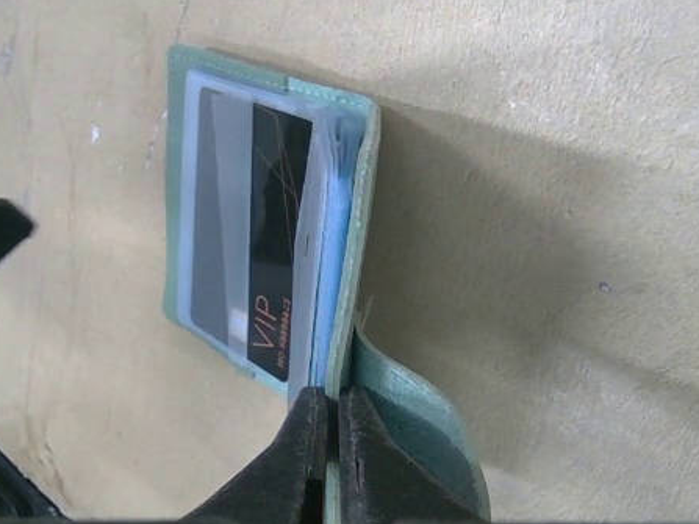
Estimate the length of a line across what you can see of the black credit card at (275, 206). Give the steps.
True span ≈ 8.4 cm
Edge pixels: (262, 368), (283, 112)
Span in the image = √((283 − 262)² + (368 − 112)²) = 257 px
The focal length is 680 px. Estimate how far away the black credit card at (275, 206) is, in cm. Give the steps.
Depth = focal length × true span ÷ span in the image = 680 × 8.4 ÷ 257 = 22.2 cm
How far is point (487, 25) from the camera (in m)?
0.162
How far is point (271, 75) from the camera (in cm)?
21.0
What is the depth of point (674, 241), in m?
0.144
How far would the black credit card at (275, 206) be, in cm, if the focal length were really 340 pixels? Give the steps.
Depth = focal length × true span ÷ span in the image = 340 × 8.4 ÷ 257 = 11.1 cm
